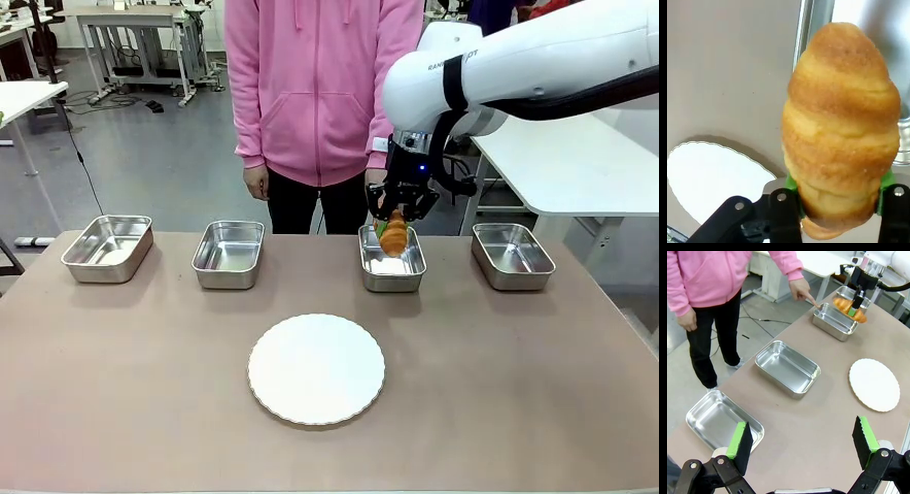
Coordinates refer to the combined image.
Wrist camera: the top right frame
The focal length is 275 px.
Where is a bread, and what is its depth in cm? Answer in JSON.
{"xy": [840, 119], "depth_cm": 9.6}
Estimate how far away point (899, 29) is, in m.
0.23
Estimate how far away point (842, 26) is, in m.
0.10
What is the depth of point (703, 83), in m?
0.30
